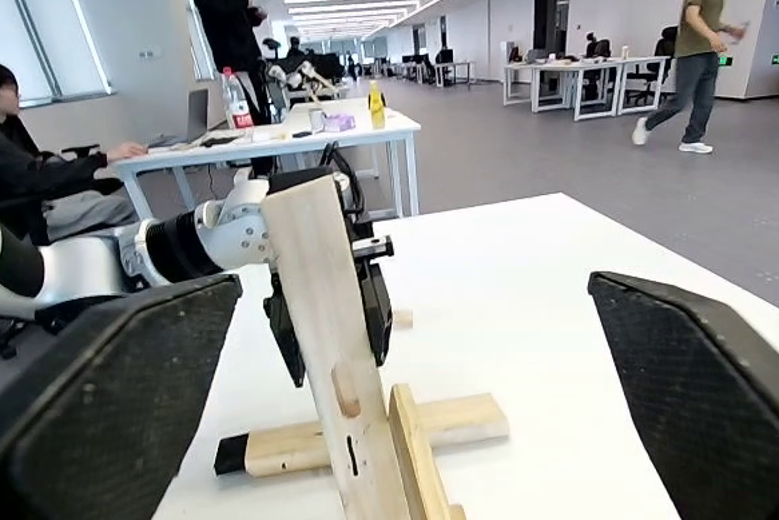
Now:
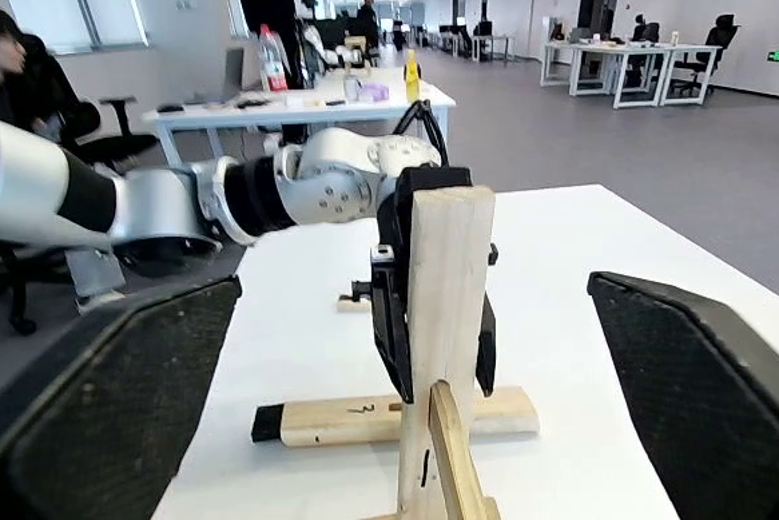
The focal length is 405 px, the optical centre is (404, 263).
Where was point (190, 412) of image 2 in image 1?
on the gripper
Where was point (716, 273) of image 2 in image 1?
[673, 265]
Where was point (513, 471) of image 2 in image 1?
[484, 477]
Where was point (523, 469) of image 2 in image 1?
[494, 474]
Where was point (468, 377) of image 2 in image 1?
moved
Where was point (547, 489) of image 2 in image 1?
[518, 492]
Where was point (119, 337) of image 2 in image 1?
on the gripper
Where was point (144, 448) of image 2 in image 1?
on the gripper
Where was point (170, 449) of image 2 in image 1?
on the gripper
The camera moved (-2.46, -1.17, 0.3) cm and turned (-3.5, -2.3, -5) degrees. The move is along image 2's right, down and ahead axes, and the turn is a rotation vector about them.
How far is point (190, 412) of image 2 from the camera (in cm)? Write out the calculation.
Match in image 1: it moves with the camera, so can't triangulate
Estimated depth ≈ 7.8 cm
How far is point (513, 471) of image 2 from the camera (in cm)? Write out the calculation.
Match in image 1: (484, 477)
Lens distortion: small
Without the rotation = (484, 477) rotated by (3.5, 2.3, 5) degrees = (481, 454)
Disparity in x = 481 - 513 = -32 px
Pixels from centre = 481 - 404 = 77 px
Depth = (focal length * move right - pixels from centre * move ahead) / disparity = (405 * (-2.46) - 77 * 0.3) / (-32) = (-996.3 - 23.1) / (-32) = -1019.4 / (-32) = 31.9 cm
